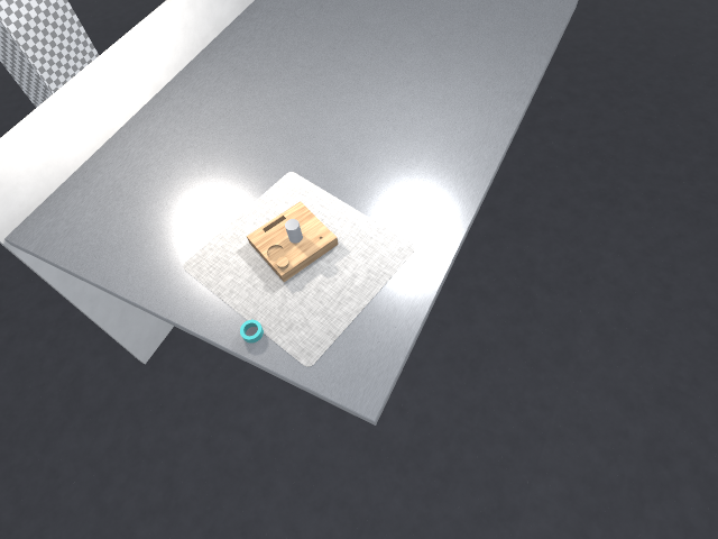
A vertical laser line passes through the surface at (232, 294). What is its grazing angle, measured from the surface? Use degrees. Roughly 90 deg
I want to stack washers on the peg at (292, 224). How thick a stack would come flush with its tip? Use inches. Roughly 2.0 inches
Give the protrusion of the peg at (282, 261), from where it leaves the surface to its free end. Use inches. Roughly 0.4 inches
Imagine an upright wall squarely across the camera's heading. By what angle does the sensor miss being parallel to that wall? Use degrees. Roughly 57 deg
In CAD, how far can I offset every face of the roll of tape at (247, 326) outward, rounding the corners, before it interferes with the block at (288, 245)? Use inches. Roughly 4.6 inches
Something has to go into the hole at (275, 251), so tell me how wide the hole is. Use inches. Roughly 1.6 inches
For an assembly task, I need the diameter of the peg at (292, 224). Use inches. Roughly 1.3 inches
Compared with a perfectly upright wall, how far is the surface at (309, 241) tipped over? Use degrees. Roughly 89 deg
